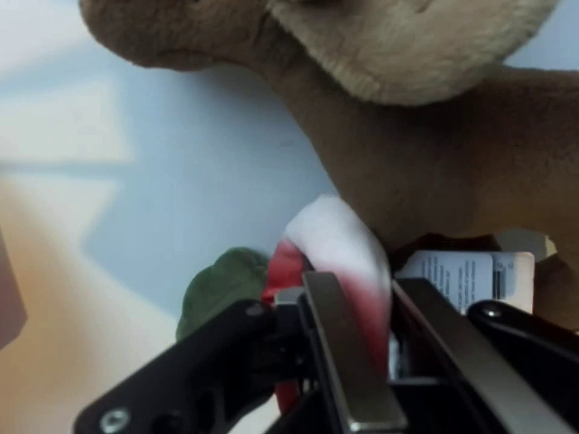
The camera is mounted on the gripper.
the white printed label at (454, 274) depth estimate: 6.3 inches.
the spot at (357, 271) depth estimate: 5.3 inches.
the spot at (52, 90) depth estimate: 6.7 inches.
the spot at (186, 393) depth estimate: 3.3 inches.
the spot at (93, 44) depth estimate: 6.5 inches.
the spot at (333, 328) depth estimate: 4.1 inches.
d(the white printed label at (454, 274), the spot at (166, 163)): 4.9 inches.
